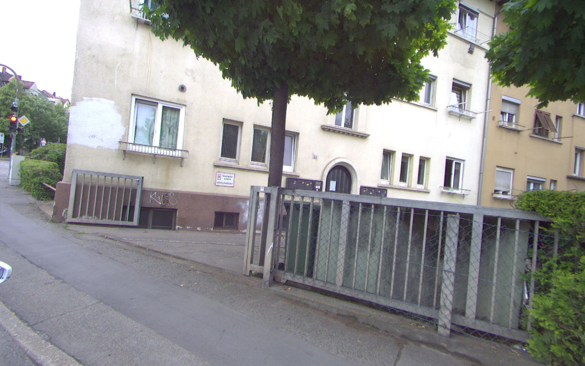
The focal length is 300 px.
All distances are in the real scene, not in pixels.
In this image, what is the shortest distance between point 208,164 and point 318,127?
3.45 metres

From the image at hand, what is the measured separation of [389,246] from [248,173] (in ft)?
18.3

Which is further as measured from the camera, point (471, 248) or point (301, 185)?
point (301, 185)

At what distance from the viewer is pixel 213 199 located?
781 cm

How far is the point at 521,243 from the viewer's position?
2713 mm

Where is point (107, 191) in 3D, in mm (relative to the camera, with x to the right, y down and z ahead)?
(-4192, 5, 6776)

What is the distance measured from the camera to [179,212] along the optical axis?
746 centimetres

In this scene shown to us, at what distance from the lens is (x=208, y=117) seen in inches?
305

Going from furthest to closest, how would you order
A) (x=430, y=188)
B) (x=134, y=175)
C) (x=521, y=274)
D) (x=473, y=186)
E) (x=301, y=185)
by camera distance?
(x=473, y=186), (x=430, y=188), (x=301, y=185), (x=134, y=175), (x=521, y=274)

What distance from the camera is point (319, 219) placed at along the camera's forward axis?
3.94 m

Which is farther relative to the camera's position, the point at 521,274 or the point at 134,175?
the point at 134,175

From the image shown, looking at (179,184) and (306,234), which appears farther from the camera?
(179,184)

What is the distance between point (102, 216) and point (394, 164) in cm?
880

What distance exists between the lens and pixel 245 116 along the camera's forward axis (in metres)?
8.18

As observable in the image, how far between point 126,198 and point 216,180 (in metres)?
2.12

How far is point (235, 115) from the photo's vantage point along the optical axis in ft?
26.5

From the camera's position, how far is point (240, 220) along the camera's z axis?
8.13 meters

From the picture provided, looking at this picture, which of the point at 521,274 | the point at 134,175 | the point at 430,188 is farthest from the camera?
the point at 430,188

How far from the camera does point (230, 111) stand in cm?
800

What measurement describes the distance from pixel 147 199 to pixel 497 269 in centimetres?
693

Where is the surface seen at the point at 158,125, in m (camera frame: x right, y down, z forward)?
(-3.30, -1.54, 7.33)

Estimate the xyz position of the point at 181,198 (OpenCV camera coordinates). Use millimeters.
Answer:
(-2797, 170, 7486)

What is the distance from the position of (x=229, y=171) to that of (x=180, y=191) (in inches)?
52.2
